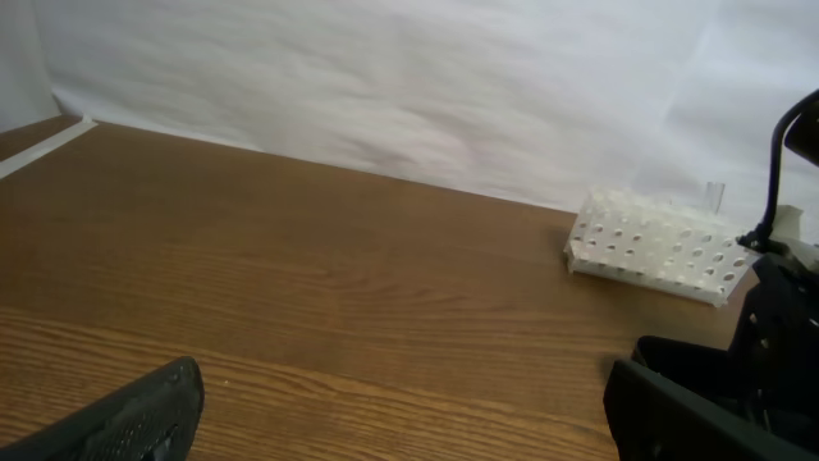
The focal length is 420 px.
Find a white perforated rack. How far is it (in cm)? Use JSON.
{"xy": [658, 245], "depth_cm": 45.3}
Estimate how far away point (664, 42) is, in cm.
52.1
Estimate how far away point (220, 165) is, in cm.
58.1
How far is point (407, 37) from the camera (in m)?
0.54
